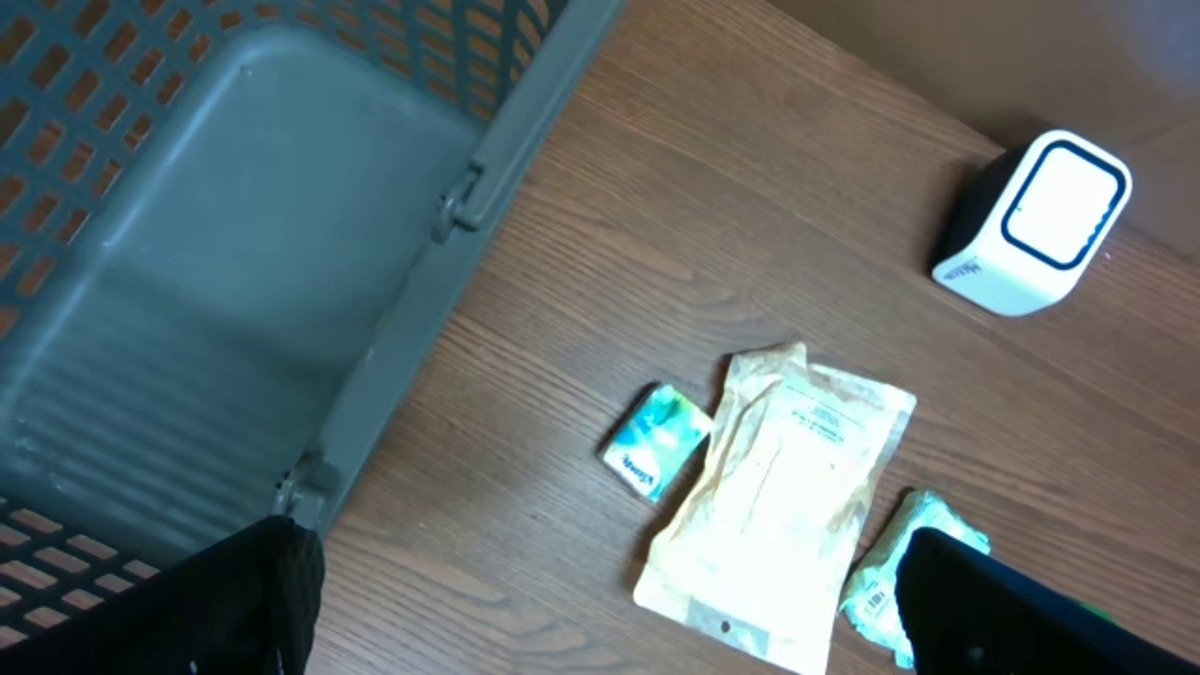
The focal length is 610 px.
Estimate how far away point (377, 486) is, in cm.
43.6
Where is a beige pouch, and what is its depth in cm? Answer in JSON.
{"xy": [752, 552], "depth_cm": 43.6}
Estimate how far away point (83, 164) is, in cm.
36.9
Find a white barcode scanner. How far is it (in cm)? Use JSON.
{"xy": [1047, 195], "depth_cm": 45.8}
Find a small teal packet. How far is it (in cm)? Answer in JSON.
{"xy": [664, 430], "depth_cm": 44.0}
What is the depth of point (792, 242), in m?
0.507
